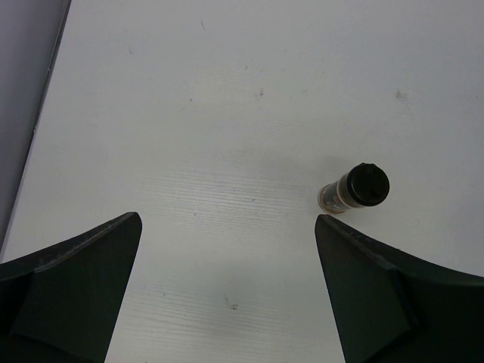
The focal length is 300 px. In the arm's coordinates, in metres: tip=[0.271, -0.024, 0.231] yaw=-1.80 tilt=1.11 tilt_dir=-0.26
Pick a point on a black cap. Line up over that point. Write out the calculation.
Black cap: at (367, 181)
Where the gripper would land: (227, 239)
Error right in the image ≈ 0.129 m
Error up in the image ≈ 0.049 m
Image right, in the arm's axes = (cos(yaw), sin(yaw)) = (cos(-1.80), sin(-1.80)) = (-0.227, -0.974)
Image up, in the arm's axes = (-sin(yaw), cos(yaw)) = (0.974, -0.227)
Move = error right × image right + error up × image up = 0.129 × (-0.227, -0.974) + 0.049 × (0.974, -0.227) = (0.018, -0.137) m
New position = tip + move = (0.271, -0.024) + (0.018, -0.137) = (0.289, -0.161) m
Length of the move = √(0.018² + (-0.137)²) = 0.138 m
Lined up before the move (within 0.02 m)? 0.138 ≥ 0.02, so no
